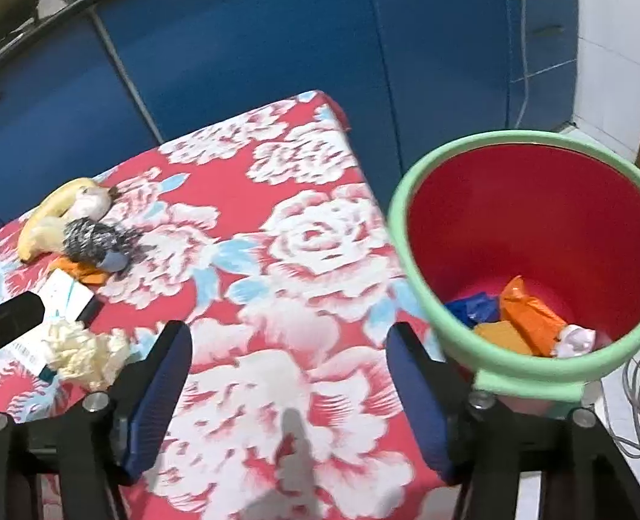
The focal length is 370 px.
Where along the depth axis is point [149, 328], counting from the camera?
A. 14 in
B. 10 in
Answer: B
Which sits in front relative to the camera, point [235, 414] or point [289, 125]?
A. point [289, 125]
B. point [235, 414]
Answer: B
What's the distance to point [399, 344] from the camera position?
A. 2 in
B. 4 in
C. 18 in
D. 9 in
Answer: B
